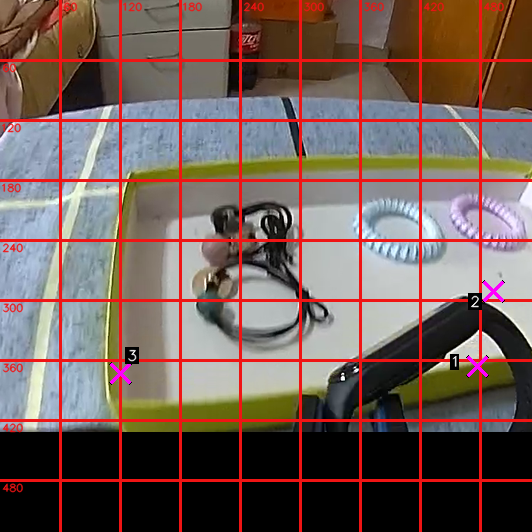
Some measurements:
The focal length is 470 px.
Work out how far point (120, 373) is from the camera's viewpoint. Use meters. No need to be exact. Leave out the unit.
0.19
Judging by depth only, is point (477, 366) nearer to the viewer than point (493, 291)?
Yep
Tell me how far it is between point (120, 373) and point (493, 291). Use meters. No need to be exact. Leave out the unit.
0.20
